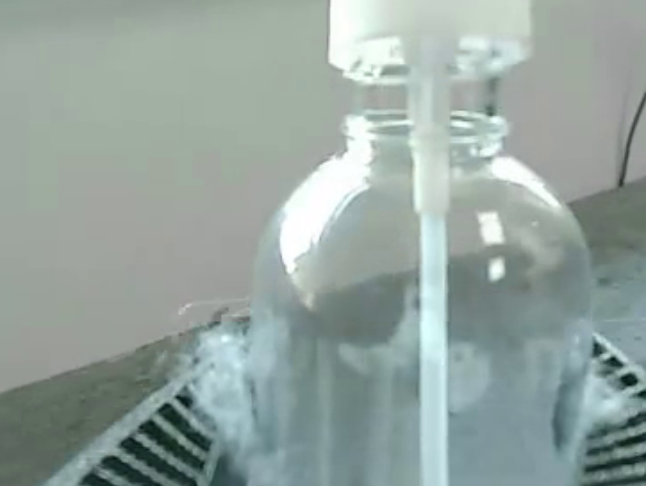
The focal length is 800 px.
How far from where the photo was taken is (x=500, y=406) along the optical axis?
9.5cm

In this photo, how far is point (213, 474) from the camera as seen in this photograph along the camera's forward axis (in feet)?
0.338

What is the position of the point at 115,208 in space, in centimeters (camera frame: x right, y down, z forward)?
(-12.4, -2.1, 47.9)

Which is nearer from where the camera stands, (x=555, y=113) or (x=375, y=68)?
(x=375, y=68)

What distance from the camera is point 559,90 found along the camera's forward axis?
25.40 inches

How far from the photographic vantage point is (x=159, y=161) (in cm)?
48.6

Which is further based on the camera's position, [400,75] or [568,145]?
[568,145]

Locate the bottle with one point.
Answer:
(407,326)

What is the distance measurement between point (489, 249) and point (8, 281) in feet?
1.360

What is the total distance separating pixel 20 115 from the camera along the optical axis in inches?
17.19

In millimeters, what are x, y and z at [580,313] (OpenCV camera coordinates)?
(32, 9, 102)

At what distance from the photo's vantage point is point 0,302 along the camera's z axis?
1.500 ft

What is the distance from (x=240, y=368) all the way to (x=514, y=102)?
0.551 metres

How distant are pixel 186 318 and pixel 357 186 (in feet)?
1.435

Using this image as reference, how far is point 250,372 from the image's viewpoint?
111mm

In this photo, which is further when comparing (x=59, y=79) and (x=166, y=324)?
(x=166, y=324)

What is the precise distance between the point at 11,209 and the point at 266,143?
0.534ft

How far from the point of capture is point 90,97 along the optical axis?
1.489 feet
